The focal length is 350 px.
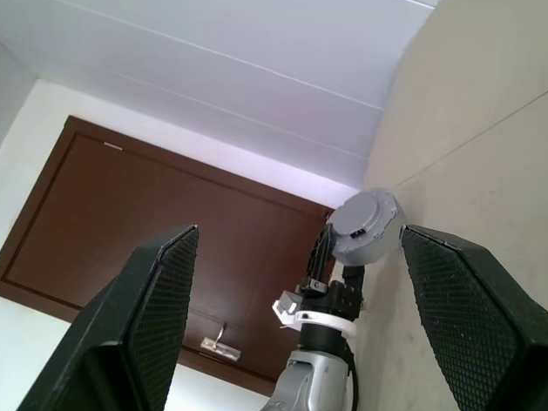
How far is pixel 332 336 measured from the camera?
1.075 ft

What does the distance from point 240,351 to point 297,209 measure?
52.3cm

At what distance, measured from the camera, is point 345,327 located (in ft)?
1.09

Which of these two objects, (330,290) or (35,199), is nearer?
(330,290)

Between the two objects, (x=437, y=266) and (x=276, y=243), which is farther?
(x=276, y=243)

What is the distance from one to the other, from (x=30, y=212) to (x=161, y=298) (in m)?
1.39

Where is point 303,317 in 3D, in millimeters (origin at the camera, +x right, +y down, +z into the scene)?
(29, 110, 337)

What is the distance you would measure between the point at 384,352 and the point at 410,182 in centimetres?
19.1

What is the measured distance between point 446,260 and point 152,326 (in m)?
0.07

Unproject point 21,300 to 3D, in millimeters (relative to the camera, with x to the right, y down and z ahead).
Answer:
(-849, 321, 1128)

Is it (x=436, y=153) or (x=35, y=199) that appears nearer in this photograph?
(x=436, y=153)

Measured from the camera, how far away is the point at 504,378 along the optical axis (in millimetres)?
62

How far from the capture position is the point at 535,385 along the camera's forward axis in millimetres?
59

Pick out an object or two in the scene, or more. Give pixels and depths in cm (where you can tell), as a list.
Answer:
- dark brown door (125, 209)
- housing (366, 225): 34.7 cm

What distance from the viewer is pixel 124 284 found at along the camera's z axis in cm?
6.7

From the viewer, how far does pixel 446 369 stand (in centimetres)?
8.0

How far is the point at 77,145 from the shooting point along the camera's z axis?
125.4 centimetres

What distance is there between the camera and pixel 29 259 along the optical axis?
1.16m
